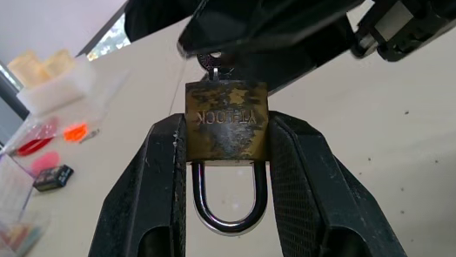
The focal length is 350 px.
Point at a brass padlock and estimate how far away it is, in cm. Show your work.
Location: (226, 111)
Endpoints: (226, 80), (226, 159)
Size in the image = 159 − 80 = 79 px
Physical size ≈ 2.2 cm
Distance = focal length × physical size ÷ size in the image = 350 × 2.2 ÷ 79 = 9.7 cm
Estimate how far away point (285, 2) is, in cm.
8.4
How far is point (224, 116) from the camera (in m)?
0.097
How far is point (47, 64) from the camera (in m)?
0.663
